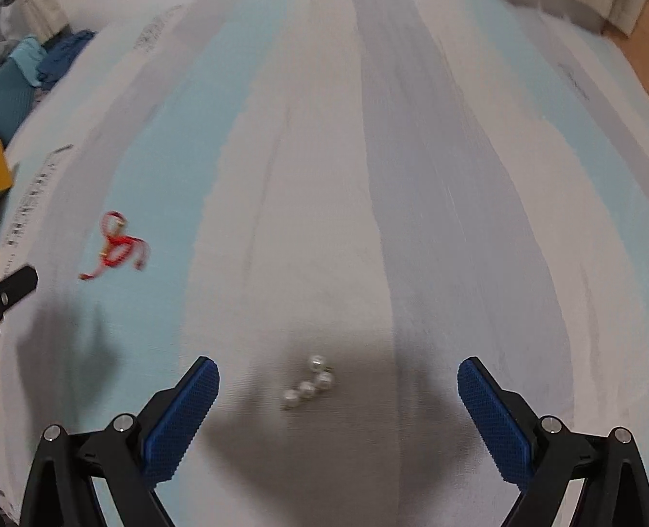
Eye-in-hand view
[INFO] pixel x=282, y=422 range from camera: 16.6cm
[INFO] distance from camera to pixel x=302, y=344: 18.8cm
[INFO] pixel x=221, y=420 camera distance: 16.8cm
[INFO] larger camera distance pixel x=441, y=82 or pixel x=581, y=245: Pixel x=441, y=82
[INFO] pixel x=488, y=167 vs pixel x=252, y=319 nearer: Pixel x=252, y=319
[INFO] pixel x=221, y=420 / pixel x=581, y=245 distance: 34.6cm
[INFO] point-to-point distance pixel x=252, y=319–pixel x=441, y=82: 37.8cm
